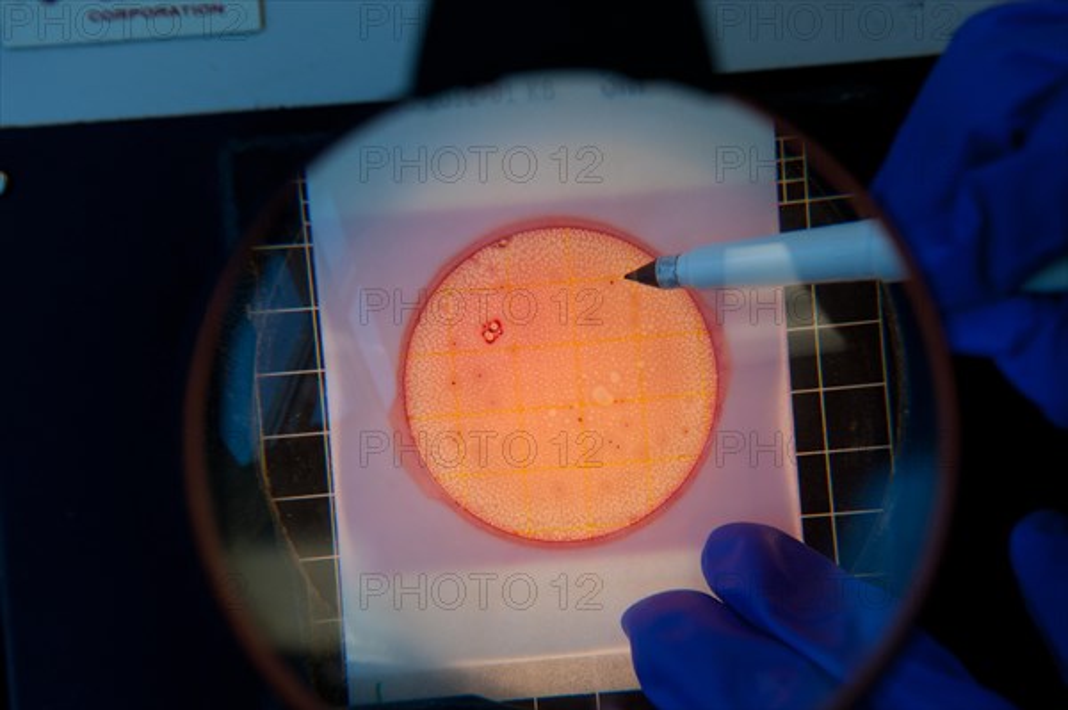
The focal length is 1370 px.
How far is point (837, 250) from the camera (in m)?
0.206
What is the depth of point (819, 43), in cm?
22.0
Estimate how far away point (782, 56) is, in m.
0.220
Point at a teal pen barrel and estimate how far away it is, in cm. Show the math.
Location: (796, 258)
Opposite edges: (677, 269), (896, 250)
Size in pixels = √((896 − 677)² + (269 − 250)²) = 220 px
Actual size ≈ 3.4 cm
Depth = focal length × actual size / size in pixels = 1370 × 3.4 / 220 = 21.2 cm
